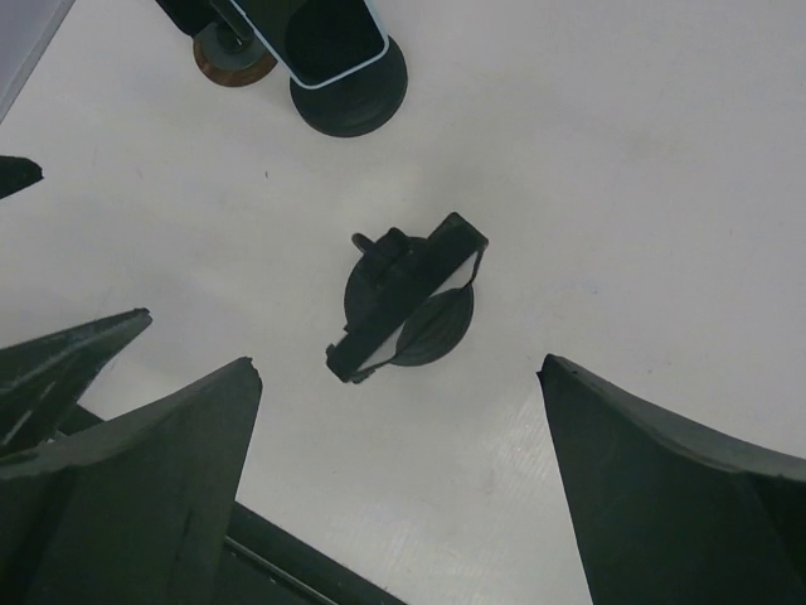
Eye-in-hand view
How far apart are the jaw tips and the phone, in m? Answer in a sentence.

It's 0.279 meters.

